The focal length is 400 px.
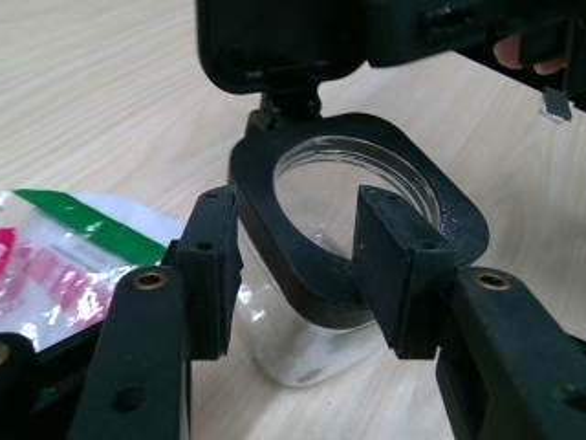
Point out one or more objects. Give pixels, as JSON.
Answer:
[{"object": "clear jar", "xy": [341, 248]}]

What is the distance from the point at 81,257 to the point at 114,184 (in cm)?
10.0

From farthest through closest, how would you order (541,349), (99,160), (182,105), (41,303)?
(182,105), (99,160), (41,303), (541,349)

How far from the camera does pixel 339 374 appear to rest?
0.180 meters

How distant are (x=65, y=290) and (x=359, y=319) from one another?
95 millimetres

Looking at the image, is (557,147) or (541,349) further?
(557,147)

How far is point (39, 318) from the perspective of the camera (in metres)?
0.123

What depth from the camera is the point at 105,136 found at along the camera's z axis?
242 mm

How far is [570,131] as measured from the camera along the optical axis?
0.355 meters

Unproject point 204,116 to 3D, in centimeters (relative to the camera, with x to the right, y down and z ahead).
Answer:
(-6.2, -7.2, 27.2)

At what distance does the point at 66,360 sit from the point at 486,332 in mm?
66

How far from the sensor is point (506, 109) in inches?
14.09

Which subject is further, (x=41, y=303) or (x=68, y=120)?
(x=68, y=120)

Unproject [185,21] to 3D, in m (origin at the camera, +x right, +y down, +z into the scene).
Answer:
(-0.096, -0.177, 0.349)

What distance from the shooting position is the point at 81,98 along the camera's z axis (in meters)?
0.260

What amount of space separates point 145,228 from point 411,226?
0.307 feet

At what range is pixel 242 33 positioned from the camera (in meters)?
0.132

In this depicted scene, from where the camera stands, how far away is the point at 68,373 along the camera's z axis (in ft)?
0.200
